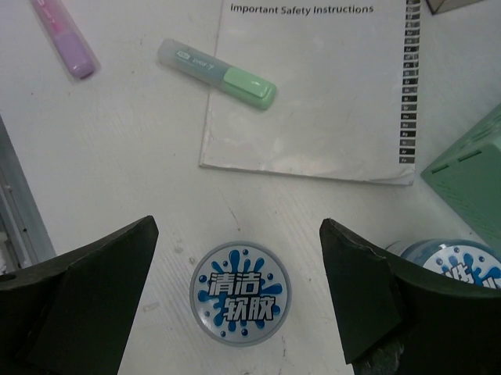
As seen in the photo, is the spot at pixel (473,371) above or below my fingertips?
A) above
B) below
B
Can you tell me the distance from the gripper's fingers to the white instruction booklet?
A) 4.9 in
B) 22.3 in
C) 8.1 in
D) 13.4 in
C
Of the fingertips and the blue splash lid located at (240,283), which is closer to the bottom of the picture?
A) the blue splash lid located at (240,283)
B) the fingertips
A
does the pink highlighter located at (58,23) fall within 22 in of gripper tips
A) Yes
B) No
A
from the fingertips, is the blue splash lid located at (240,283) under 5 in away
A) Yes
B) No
A
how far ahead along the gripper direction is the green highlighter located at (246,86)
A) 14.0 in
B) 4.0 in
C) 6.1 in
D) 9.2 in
C
